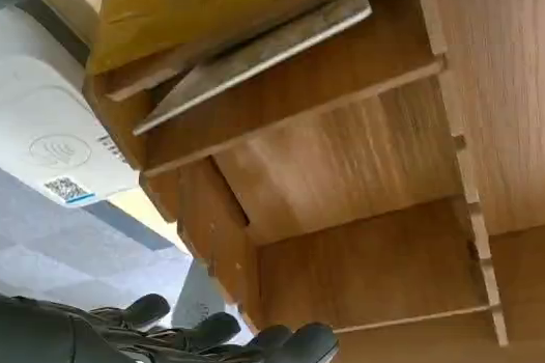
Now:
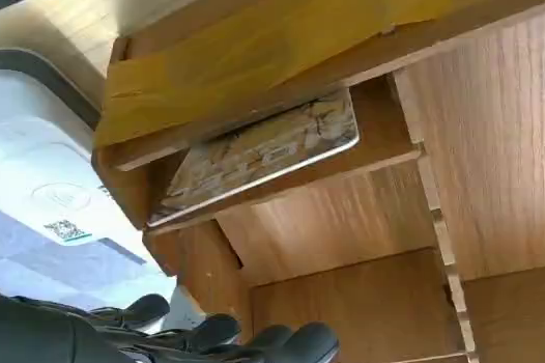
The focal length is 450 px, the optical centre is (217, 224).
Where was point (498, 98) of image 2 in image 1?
[531, 18]
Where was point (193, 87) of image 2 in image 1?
[191, 6]
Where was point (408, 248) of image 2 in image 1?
[427, 198]
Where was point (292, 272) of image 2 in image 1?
[303, 227]
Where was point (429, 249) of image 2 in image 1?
[449, 200]
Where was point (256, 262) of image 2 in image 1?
[264, 218]
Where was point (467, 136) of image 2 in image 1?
[494, 66]
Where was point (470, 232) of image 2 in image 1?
[495, 180]
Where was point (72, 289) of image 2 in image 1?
[85, 277]
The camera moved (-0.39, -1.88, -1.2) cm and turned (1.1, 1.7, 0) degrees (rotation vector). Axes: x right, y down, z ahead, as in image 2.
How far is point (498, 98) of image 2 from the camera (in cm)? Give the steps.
In image 1: (531, 18)
Lens distortion: small
Without the rotation = (531, 18) rotated by (-1.1, -1.7, 0) degrees = (509, 32)
Shift in y = 32 − 98 = -66 px
Pixels from centre = 32 − 224 = -192 px
Depth = (focal length × move down − pixels from centre × move ahead) ÷ shift = (450 × (-1.88) − (-192) × (-1.2)) ÷ (-66) = (-846 − 230.4) ÷ (-66) = -1076.4 ÷ (-66) = 16.3 cm
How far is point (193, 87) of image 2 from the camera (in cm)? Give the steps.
In image 1: (191, 6)
Lens distortion: small
Without the rotation = (191, 6) rotated by (-1.1, -1.7, 0) degrees = (178, 16)
Shift in y = 16 − 87 = -71 px
Pixels from centre = 16 − 224 = -208 px
Depth = (focal length × move down − pixels from centre × move ahead) ÷ shift = (450 × (-1.88) − (-208) × (-1.2)) ÷ (-71) = (-846 − 249.6) ÷ (-71) = -1095.6 ÷ (-71) = 15.4 cm
